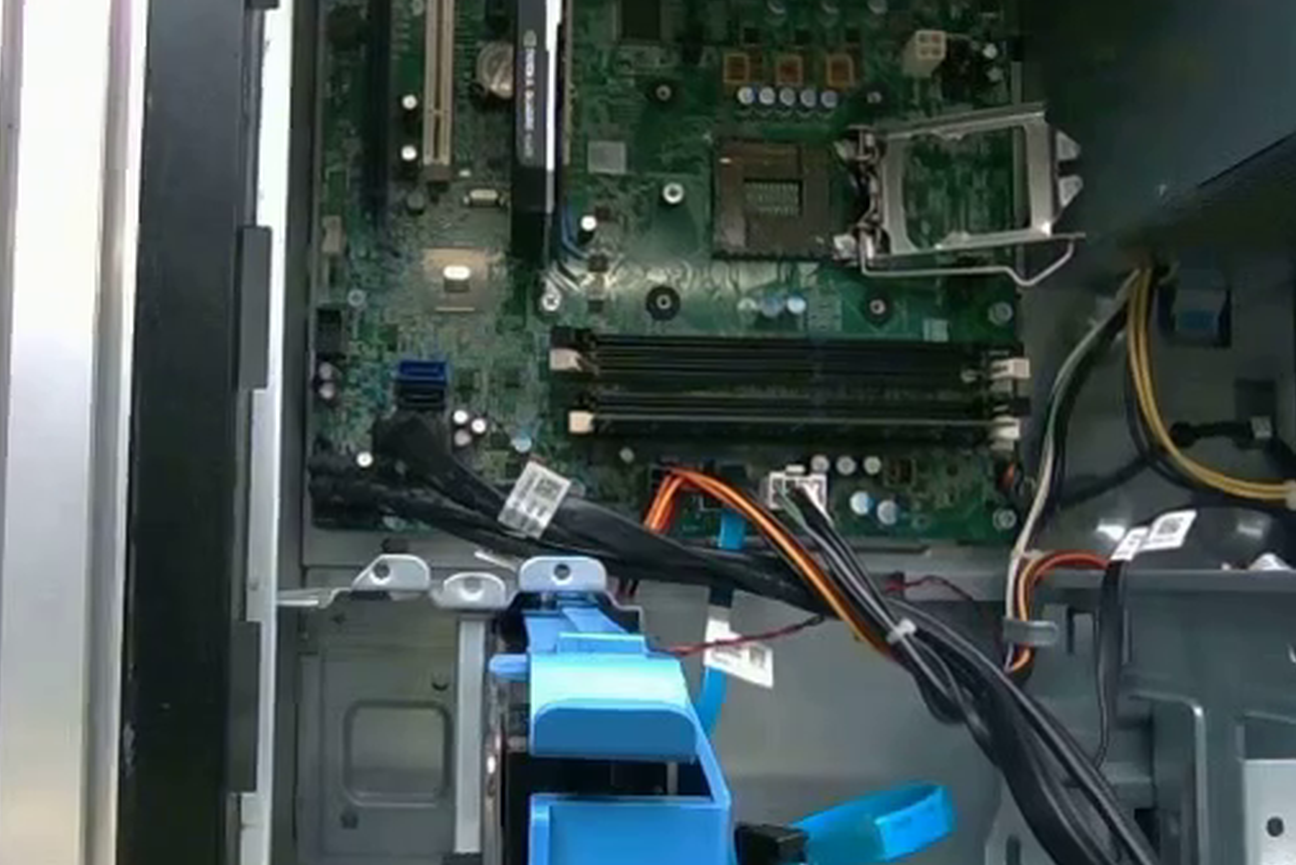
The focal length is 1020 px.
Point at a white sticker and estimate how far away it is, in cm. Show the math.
Position in the image: (535, 499)
Edges: (516, 533), (551, 470)
Span in the image = √((551 - 516)² + (533 - 470)²) = 72 px
Real span ≈ 2.0 cm
Depth = focal length × real span / span in the image = 1020 × 2.0 / 72 = 28.3 cm
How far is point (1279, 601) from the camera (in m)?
0.23
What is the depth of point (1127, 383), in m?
0.34
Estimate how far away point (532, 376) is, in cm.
35.0
